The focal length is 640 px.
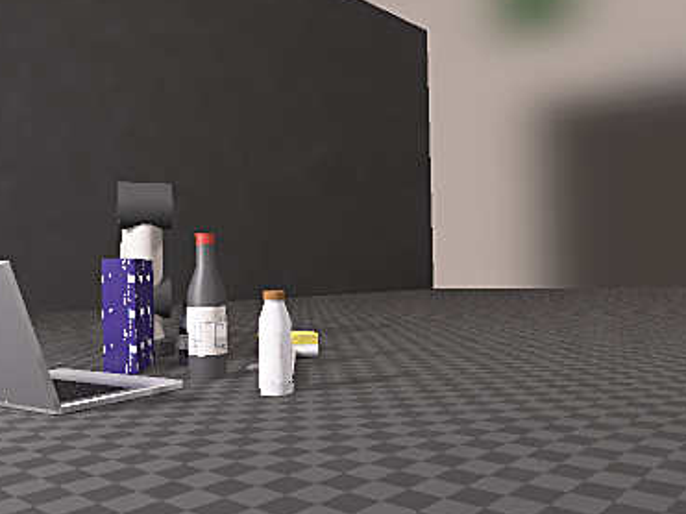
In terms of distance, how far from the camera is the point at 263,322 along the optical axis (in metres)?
0.86

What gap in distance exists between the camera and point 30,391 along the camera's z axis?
0.77 metres

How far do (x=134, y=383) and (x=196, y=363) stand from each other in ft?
0.36

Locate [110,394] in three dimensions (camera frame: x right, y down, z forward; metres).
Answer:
(-0.304, 0.180, 0.825)

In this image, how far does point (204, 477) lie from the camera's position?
508 millimetres

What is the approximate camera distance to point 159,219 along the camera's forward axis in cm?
126.9

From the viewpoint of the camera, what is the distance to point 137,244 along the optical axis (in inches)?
50.35

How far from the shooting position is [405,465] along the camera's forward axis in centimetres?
53.0

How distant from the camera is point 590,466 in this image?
1.682 ft

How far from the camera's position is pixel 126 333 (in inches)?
42.25

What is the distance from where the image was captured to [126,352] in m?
1.07

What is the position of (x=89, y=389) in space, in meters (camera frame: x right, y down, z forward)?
(-0.346, 0.181, 0.865)

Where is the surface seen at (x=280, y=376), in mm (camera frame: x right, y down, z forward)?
(-85, 162, 857)

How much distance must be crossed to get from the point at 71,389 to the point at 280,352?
29.3 cm
